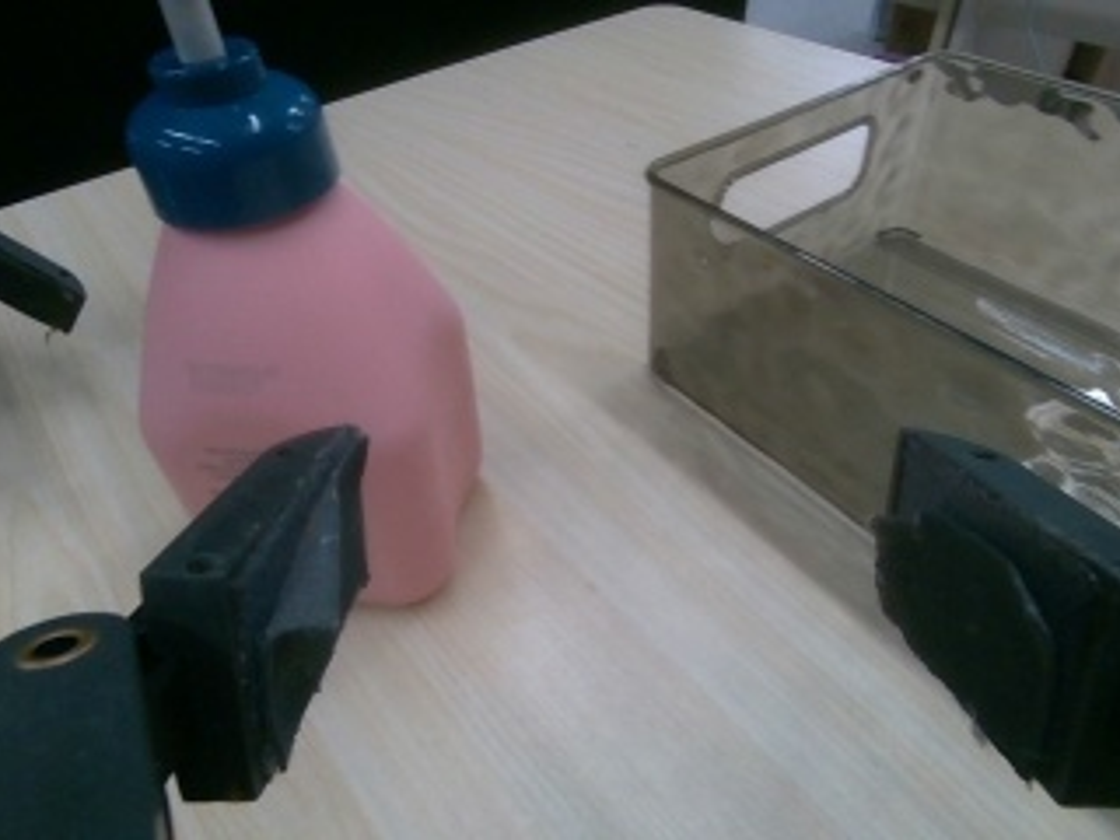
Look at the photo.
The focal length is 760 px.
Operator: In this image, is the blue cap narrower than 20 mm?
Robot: no
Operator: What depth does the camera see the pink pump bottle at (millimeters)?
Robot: 152 mm
